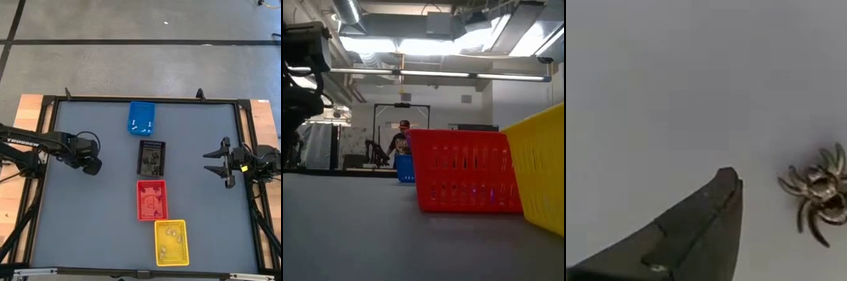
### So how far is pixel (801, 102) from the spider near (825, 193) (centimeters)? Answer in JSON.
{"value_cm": 3.1}

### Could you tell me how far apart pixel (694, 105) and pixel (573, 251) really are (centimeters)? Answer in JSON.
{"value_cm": 6.4}

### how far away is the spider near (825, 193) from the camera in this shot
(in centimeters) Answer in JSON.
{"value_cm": 13.2}

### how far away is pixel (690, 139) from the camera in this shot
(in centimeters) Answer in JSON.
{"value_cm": 13.2}

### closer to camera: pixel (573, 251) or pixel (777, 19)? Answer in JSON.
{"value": "pixel (777, 19)"}

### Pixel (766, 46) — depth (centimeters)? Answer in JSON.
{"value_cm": 12.2}

